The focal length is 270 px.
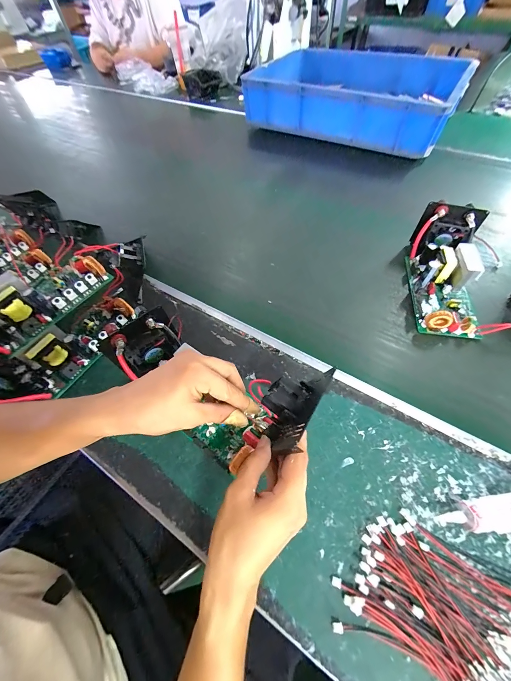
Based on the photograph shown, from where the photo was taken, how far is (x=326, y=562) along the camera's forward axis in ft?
0.93

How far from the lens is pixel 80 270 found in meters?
0.46

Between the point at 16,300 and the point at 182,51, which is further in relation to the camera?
the point at 182,51

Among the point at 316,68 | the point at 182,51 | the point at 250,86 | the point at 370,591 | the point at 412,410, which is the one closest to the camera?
the point at 370,591

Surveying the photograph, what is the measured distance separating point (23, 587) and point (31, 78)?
8.499 ft

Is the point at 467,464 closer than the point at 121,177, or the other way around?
the point at 467,464

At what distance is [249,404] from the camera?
10.86 inches

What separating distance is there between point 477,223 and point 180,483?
0.64 m

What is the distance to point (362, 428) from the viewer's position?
1.158 feet

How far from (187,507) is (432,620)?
0.27 meters

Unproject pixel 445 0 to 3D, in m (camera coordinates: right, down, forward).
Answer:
(1.132, -2.020, 1.585)

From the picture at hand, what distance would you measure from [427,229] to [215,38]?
44.46 inches

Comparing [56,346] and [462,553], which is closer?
[462,553]

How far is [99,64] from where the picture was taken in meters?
1.55

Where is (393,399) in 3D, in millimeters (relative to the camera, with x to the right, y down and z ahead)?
(192, 82, 372)

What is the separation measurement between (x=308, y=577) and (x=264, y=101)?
111.4 centimetres

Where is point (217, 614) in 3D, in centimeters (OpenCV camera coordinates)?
(-2.9, 20.7, 20.2)

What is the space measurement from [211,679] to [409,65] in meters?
1.36

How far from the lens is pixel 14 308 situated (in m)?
0.39

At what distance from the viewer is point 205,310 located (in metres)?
0.48

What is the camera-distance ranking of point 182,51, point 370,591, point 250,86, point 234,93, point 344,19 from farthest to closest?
point 344,19, point 234,93, point 182,51, point 250,86, point 370,591

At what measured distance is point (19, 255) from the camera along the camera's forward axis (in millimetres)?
583

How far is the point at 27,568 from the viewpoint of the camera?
36.5cm
